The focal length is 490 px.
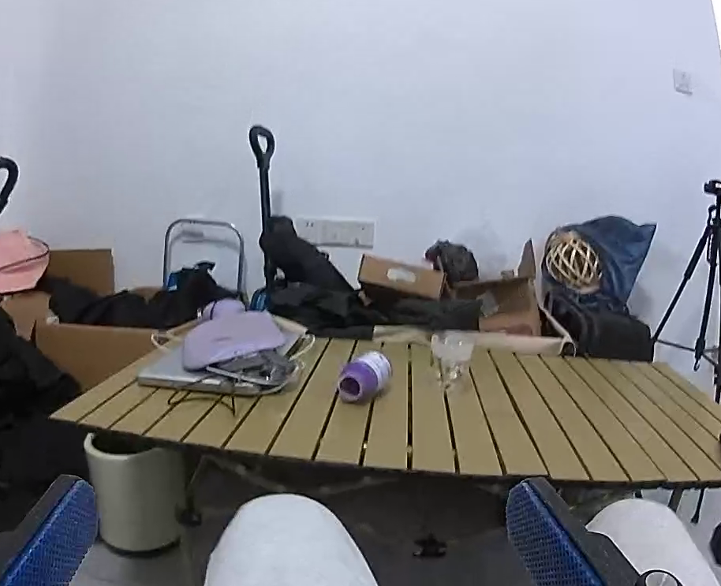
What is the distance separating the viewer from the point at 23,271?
1.444m

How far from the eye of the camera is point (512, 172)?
59.04 inches

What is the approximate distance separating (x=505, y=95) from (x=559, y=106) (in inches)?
7.50

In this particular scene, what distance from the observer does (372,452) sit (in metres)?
0.609

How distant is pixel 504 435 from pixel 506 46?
1329 mm

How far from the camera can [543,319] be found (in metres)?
1.240

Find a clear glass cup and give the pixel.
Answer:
(450, 356)

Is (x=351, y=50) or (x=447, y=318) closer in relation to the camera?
(x=447, y=318)

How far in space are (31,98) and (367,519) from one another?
197.7 centimetres

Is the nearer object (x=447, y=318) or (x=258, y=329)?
(x=258, y=329)

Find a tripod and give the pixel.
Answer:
[707,285]

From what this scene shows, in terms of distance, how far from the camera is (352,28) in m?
1.484

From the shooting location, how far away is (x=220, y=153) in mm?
1594

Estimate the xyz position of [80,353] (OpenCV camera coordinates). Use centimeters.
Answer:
(-67.7, 13.6, 103.7)

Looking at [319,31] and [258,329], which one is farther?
[319,31]

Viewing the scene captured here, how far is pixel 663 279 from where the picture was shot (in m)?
1.496

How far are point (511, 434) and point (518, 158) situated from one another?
1078mm

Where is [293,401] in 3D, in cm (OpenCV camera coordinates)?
(-10.8, 17.5, 76.6)

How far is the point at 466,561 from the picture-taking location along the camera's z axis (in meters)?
1.021

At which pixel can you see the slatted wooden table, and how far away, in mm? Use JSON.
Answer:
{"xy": [541, 419], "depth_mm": 724}

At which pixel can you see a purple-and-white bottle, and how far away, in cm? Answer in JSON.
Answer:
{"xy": [365, 376], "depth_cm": 78.0}
